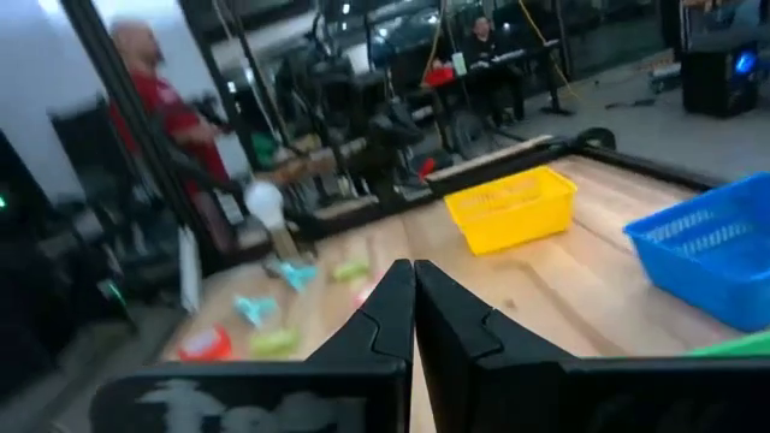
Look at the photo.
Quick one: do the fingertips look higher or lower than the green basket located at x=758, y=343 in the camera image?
Higher.

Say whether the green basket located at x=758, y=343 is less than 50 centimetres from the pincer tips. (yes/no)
Yes.

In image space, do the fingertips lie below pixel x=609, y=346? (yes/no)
No.

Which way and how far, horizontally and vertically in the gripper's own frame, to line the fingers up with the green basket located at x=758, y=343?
19.7 centimetres right, 8.7 centimetres down.

